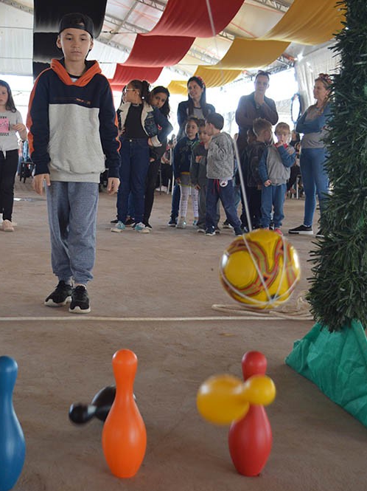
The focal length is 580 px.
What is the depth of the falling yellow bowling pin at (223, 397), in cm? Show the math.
Endpoints: (195, 403), (250, 403)
True size ≈ 13.6 cm
Apparent size = 250 − 195 = 55 px
Depth = focal length × true size ÷ apparent size = 580 × 13.6 ÷ 55 = 143.4 cm
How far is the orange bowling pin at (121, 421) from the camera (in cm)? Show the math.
Endpoints: (124, 349), (124, 478)
True size ≈ 36.0 cm
Apparent size = 478 − 349 = 129 px
Depth = focal length × true size ÷ apparent size = 580 × 36.0 ÷ 129 = 161.9 cm
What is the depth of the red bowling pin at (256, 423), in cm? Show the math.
Endpoints: (250, 351), (249, 476)
True size ≈ 35.0 cm
Apparent size = √((250 − 249)² + (476 − 351)²) = 125 px
Depth = focal length × true size ÷ apparent size = 580 × 35.0 ÷ 125 = 162.4 cm
